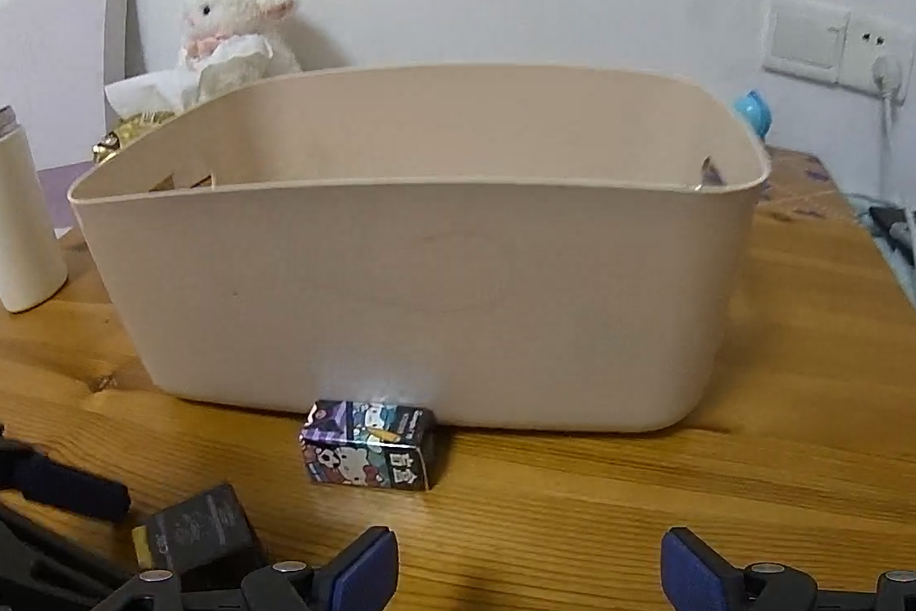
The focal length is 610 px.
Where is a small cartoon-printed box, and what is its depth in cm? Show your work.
Pixel: (375, 445)
Edges: (364, 485), (370, 402)
Span in the image = sqrt((370 - 364)**2 + (485 - 402)**2) = 83 px
Physical span ~ 3.4 cm
Depth = focal length * physical span / span in the image = 610 * 3.4 / 83 = 25.0 cm
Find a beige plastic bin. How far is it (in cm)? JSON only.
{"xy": [485, 245], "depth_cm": 19.1}
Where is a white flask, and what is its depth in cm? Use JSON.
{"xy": [29, 275], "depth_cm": 34.2}
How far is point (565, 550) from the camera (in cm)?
22.1
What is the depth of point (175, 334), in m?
0.234
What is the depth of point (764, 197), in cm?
48.8
